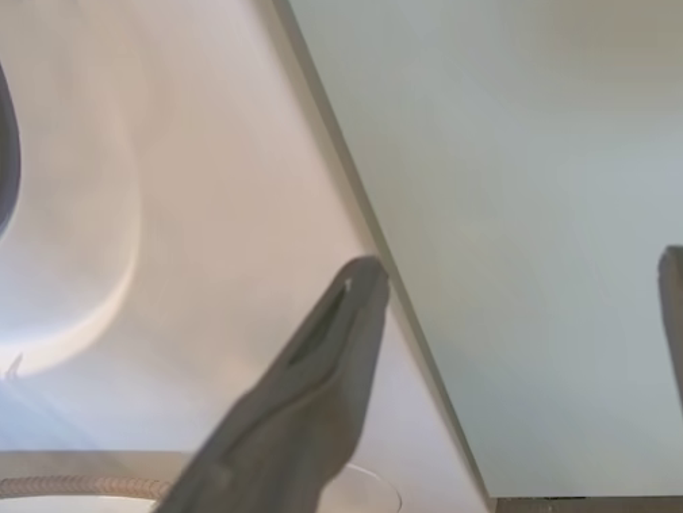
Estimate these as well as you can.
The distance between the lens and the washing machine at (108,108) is 31.6 cm.
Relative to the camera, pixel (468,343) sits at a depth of 34.0 cm.
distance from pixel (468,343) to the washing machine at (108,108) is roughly 19.7 cm
